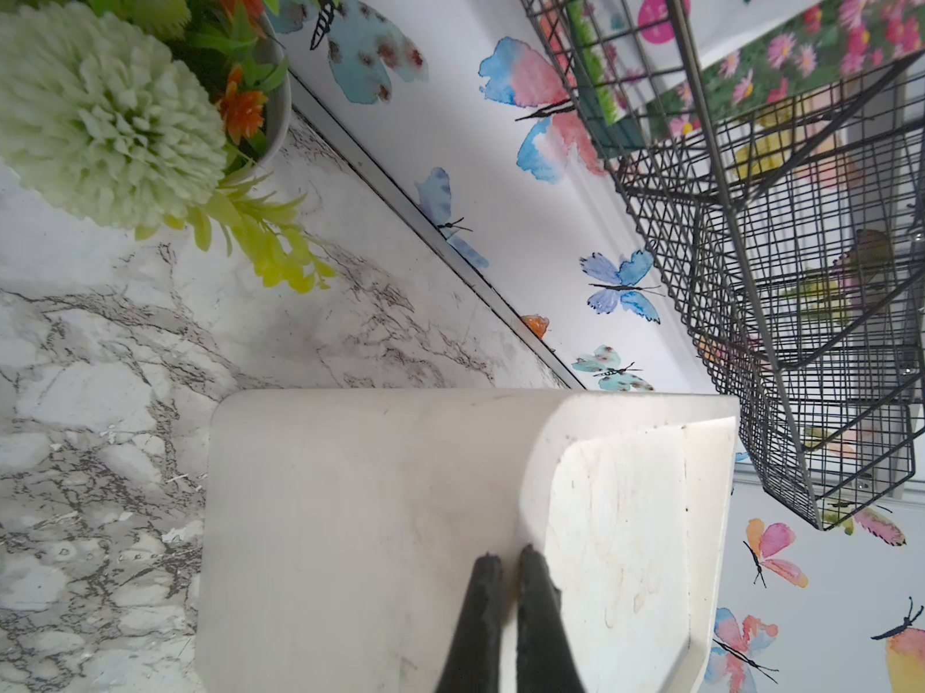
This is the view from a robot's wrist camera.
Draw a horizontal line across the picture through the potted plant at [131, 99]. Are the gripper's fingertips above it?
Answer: no
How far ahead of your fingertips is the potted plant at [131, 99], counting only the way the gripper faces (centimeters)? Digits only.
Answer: 8.4
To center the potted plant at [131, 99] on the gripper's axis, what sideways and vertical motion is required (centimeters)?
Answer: left by 11.6, up by 10.0
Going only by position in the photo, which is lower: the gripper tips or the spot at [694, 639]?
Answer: the spot at [694, 639]
